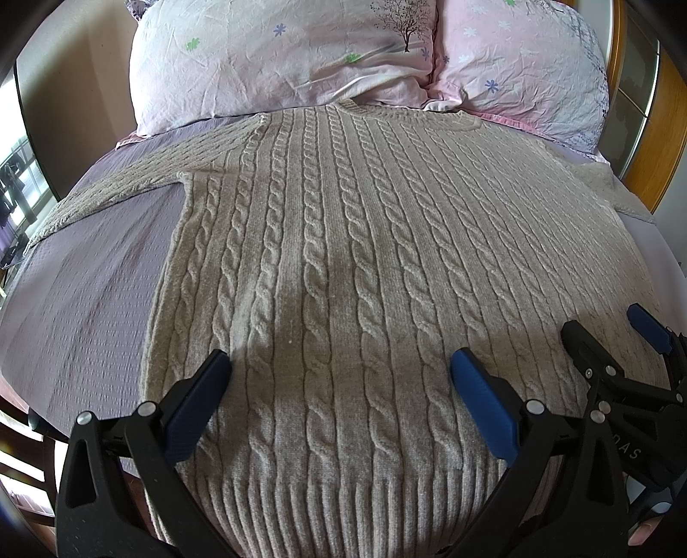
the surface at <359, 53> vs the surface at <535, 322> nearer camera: The surface at <535, 322>
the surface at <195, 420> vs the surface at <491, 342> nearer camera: The surface at <195, 420>
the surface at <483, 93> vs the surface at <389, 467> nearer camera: The surface at <389, 467>
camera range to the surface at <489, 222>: 16.0 centimetres
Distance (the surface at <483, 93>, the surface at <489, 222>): 33.7 centimetres
